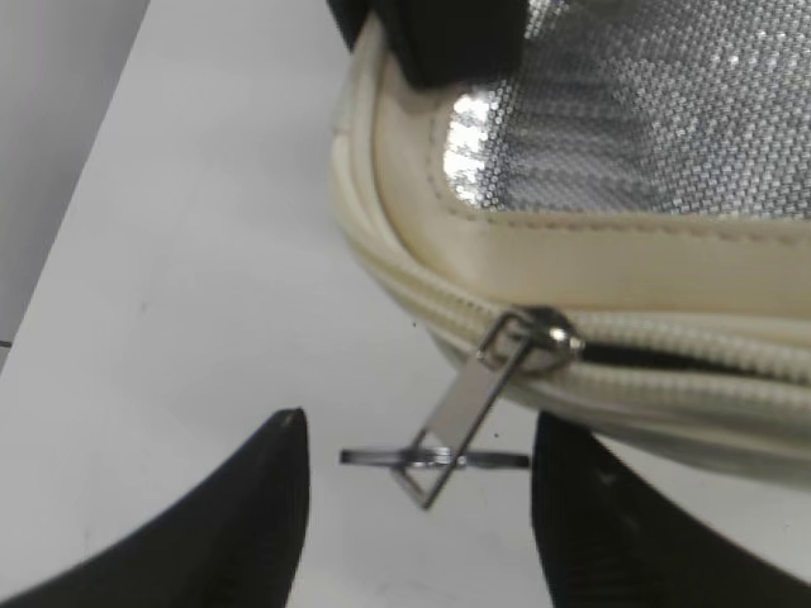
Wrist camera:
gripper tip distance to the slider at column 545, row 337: 5 cm
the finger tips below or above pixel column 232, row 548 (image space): above
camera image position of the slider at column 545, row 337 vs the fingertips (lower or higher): higher
